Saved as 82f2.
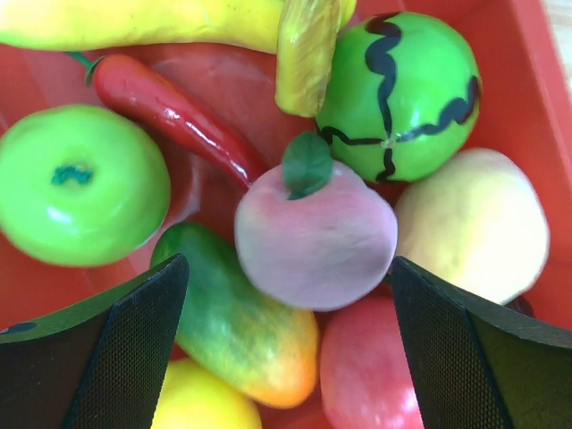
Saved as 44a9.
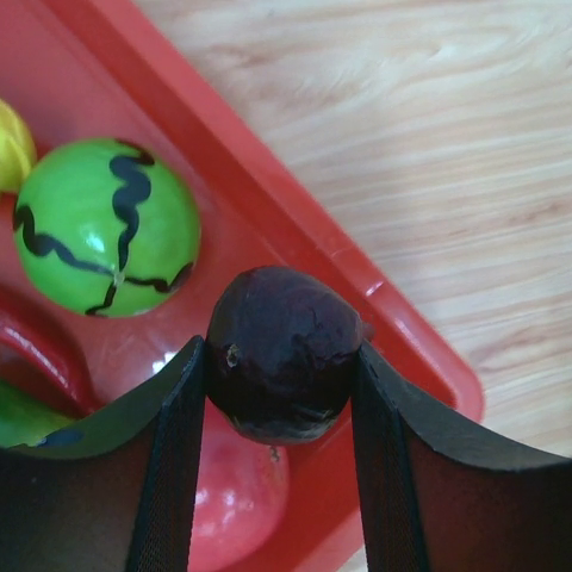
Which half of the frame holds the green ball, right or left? left
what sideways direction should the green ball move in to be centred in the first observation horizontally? left
